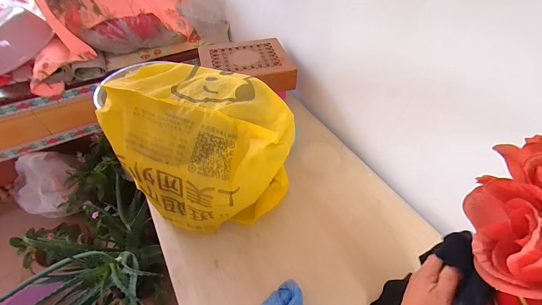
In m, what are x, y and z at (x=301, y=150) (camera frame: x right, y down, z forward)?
(0.097, -0.007, 0.818)

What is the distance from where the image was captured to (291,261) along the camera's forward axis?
1.944ft

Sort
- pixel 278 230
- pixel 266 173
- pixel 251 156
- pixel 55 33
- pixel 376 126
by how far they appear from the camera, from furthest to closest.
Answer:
pixel 55 33, pixel 376 126, pixel 278 230, pixel 266 173, pixel 251 156

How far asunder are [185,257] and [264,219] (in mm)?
208

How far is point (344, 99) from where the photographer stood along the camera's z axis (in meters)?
0.813

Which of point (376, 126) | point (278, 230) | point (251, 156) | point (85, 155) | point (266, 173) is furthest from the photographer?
point (85, 155)

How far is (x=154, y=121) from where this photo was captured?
0.483 meters

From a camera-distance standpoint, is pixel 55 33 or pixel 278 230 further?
pixel 55 33

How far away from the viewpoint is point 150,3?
46.06 inches

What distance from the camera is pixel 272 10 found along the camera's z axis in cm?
108.9

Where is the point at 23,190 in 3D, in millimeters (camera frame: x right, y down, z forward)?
(-1323, 204, 1383)

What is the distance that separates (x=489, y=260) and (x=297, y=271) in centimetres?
42.3

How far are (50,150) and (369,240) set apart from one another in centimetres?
159.9

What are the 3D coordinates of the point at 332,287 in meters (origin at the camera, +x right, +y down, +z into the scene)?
(0.133, 0.290, 0.556)

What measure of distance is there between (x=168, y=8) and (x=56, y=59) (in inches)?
21.37

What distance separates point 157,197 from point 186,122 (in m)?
0.194

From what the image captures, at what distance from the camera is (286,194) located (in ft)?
2.264

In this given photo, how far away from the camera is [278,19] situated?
1.056 m

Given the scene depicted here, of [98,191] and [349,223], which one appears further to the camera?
[98,191]

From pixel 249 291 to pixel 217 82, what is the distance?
459mm

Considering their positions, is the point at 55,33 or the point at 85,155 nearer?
the point at 55,33

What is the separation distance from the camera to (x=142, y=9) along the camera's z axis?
1.143 meters

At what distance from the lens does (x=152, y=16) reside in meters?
1.189
